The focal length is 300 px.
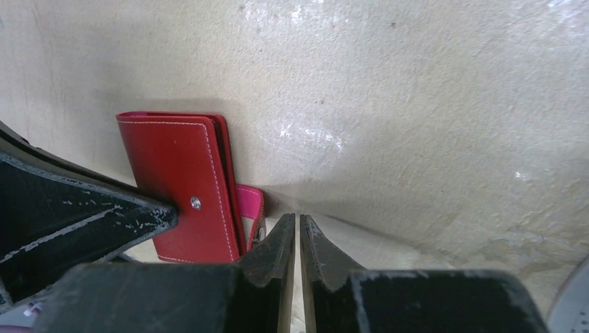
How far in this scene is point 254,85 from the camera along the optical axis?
0.148 m

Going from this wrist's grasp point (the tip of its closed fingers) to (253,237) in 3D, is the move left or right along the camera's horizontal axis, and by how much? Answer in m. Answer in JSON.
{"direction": "left", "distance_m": 0.024}

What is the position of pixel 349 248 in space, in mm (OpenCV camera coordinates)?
(26, 41, 160)

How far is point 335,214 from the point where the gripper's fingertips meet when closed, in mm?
22

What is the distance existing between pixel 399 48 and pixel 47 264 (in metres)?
0.186

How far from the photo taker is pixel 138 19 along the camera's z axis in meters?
0.162

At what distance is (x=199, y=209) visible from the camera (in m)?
0.175

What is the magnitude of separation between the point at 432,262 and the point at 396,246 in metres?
0.018

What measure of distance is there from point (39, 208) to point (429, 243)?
18.1 centimetres

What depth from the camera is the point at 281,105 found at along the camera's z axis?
14.5cm

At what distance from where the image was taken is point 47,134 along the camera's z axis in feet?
0.796

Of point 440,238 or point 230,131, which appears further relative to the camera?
point 230,131

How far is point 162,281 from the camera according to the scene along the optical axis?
32mm

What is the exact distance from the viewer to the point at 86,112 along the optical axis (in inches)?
8.30

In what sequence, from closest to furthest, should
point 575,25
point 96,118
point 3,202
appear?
point 575,25, point 3,202, point 96,118

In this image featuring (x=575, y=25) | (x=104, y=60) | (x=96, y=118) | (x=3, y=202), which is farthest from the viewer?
(x=96, y=118)

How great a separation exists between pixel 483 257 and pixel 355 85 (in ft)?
0.310

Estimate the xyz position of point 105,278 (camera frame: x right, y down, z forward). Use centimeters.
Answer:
(-2.1, 1.2, 3.2)

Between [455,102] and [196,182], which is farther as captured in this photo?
[196,182]

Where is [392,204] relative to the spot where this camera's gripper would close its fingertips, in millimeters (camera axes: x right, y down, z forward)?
(45, -10, -8)

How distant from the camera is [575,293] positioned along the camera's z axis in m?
0.120

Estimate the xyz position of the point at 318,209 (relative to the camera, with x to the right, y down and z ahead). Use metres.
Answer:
(0.010, 0.021, 0.159)

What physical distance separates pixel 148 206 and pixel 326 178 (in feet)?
0.331

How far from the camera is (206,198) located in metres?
0.169

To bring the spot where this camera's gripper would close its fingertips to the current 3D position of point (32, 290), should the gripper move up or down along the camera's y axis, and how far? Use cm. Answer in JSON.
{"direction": "down", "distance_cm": 2.9}

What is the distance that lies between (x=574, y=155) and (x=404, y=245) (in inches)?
2.94

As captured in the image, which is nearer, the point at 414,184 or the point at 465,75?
the point at 465,75
